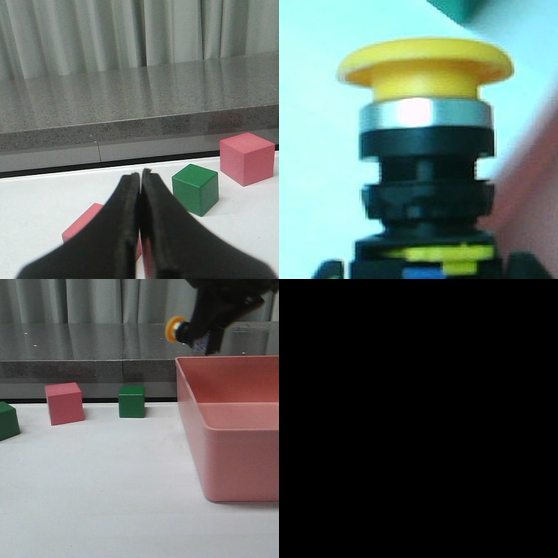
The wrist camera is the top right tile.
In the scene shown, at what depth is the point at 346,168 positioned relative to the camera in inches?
12.47

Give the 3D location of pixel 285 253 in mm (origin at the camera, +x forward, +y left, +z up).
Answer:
(309, 66, -57)

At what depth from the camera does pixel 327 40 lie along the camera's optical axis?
13.03 inches

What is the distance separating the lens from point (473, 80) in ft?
0.404

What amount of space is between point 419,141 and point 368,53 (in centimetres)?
2.0

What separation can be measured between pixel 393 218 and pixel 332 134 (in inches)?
8.37

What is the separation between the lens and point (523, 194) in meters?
0.297

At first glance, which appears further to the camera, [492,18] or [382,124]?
[492,18]

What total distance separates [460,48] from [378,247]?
0.040 meters

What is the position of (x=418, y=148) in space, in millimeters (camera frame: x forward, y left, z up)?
(112, 0, -2)

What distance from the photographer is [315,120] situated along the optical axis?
12.70 inches

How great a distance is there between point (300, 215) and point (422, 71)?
211mm

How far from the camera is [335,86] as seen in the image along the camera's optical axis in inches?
12.82

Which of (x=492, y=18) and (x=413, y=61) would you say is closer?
(x=413, y=61)

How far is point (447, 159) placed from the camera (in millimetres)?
115

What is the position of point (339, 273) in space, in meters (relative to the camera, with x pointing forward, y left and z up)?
(0.109, 0.014, -0.024)

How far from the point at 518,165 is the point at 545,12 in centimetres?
14.0

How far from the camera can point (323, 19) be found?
33.3 centimetres

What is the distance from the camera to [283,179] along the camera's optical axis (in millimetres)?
317

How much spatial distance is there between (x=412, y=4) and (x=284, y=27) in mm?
70
